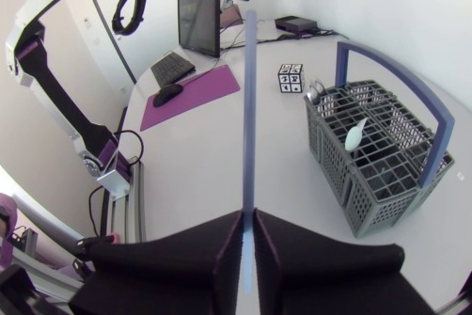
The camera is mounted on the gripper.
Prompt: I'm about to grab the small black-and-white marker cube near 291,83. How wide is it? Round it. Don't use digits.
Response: six centimetres

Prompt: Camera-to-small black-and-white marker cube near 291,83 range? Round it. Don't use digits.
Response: fifty-four centimetres

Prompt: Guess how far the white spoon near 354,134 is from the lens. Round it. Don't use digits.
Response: twenty-two centimetres

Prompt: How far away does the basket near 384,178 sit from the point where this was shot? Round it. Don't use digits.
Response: twenty-one centimetres

